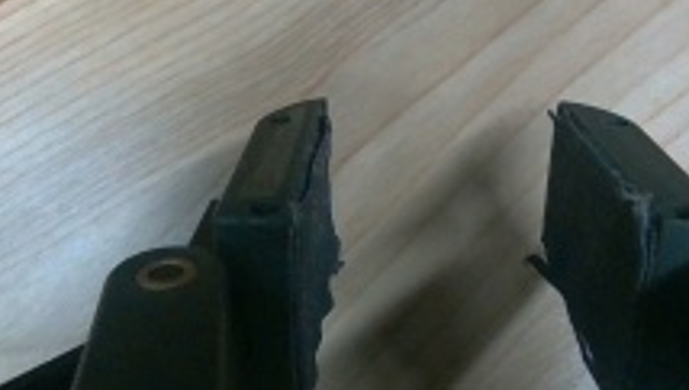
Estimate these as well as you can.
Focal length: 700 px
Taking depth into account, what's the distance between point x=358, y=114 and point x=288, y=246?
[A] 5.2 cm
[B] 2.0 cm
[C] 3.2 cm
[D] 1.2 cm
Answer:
A
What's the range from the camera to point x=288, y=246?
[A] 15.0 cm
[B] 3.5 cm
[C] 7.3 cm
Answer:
C
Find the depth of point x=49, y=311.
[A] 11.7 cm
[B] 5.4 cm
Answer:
A
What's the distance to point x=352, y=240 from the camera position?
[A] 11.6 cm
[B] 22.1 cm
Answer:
A
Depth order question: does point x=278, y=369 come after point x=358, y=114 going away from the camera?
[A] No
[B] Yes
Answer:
A
